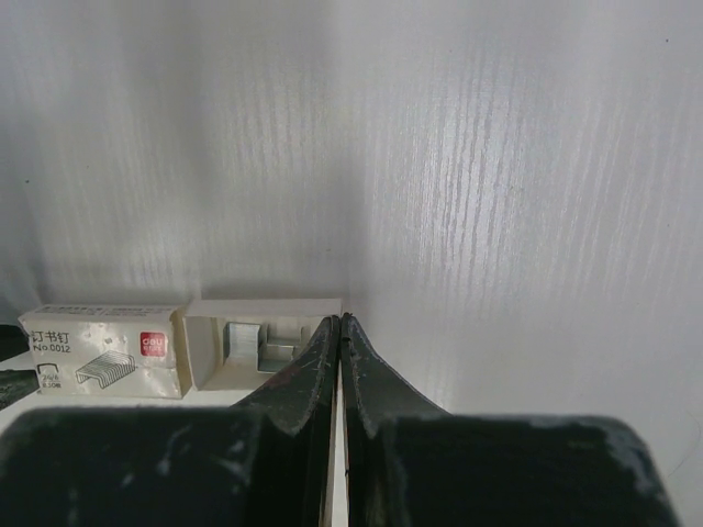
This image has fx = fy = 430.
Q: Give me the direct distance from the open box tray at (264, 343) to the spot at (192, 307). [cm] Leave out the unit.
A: 2.8
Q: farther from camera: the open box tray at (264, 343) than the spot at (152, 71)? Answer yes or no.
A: Yes.
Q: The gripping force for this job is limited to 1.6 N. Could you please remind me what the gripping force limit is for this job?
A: The gripping force limit is 1.6 N.
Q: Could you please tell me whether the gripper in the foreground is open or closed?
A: Closed, or very nearly so.
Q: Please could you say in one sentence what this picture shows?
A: It shows a black gripper at the edge of the pulled-out tray of a small box of staples on a light surface.
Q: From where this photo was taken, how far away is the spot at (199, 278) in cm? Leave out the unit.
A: 15.5
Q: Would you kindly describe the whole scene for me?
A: A small staple box lies on a pale, faintly streaked surface, with its inner tray pulled out to show silvery staples inside. Black gripper fingers reach in from the bottom with their tips together at the tray's edge, and other dark tips are partly visible at the left edge. The rest of the surface is mostly bare.
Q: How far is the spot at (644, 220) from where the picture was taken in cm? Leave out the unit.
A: 14.5
